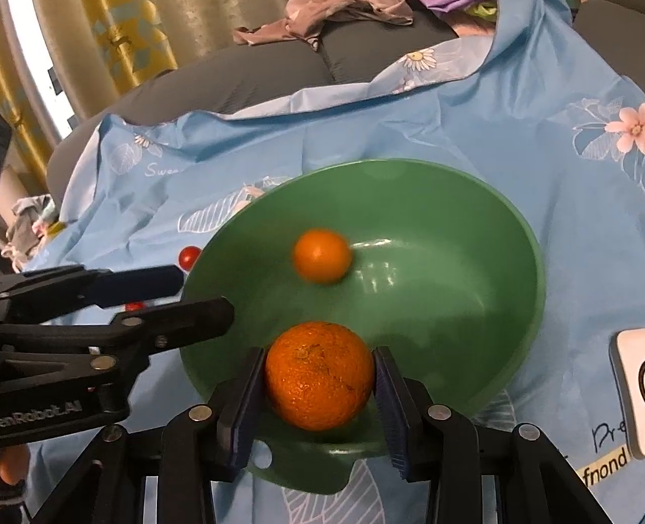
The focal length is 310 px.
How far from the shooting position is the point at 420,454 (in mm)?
64

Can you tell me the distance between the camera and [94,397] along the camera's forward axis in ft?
0.202

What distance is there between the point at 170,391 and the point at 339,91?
20.32 inches

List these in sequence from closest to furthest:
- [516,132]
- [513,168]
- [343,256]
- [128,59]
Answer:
1. [343,256]
2. [513,168]
3. [516,132]
4. [128,59]

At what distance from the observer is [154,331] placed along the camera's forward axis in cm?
9.7

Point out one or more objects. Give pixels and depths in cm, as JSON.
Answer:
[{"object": "green bowl", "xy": [513, 242], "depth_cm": 15.1}]

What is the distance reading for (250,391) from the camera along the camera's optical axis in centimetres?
8.9

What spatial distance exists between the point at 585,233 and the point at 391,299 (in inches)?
8.62

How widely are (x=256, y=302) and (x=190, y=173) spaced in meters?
0.404

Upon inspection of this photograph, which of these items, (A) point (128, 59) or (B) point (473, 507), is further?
(A) point (128, 59)

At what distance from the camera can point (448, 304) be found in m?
0.203

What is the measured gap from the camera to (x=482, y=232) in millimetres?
183

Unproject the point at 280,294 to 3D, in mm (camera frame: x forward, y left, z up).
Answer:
(239, 32, -26)

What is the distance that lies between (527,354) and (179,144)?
610 millimetres

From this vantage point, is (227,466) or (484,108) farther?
(484,108)

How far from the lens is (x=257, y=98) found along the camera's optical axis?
530mm

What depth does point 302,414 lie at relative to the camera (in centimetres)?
9.2

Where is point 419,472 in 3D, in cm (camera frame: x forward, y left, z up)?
(6.1, -2.4, -5.2)
